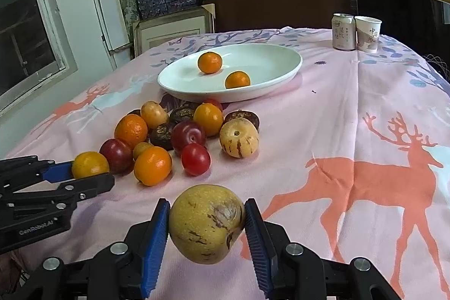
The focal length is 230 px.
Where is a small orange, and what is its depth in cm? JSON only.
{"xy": [154, 163], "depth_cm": 21.9}
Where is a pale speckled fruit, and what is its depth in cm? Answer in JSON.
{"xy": [207, 215], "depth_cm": 10.4}
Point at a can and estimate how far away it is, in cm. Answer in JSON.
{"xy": [344, 25], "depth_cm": 43.6}
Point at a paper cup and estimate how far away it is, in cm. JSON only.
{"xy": [367, 27], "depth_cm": 39.8}
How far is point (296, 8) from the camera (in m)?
1.077
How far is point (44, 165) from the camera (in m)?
0.187
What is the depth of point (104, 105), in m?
0.433
